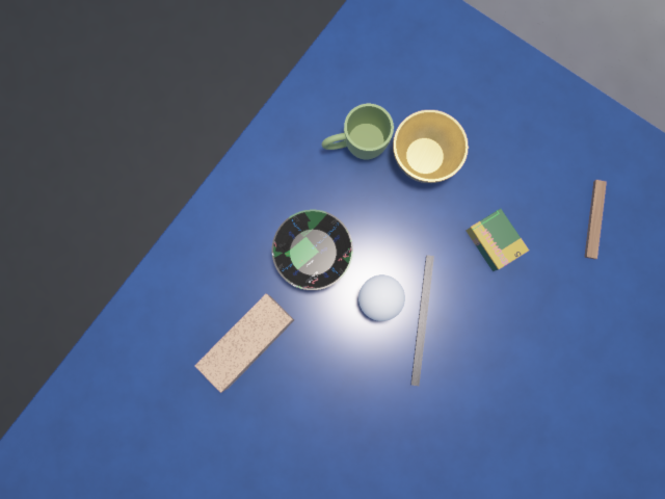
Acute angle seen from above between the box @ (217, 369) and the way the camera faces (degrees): 41°
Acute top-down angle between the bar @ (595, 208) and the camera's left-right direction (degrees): 79°
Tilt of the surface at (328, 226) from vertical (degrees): 40°
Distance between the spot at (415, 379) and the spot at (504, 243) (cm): 23.8 cm
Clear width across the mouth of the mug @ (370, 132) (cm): 6.4 cm
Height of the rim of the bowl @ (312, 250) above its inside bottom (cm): 2.7 cm
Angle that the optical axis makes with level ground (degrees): 81°
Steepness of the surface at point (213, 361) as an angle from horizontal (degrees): 0°
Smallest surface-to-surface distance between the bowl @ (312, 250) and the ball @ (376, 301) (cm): 2.9 cm
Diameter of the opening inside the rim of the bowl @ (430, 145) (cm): 10.3 cm
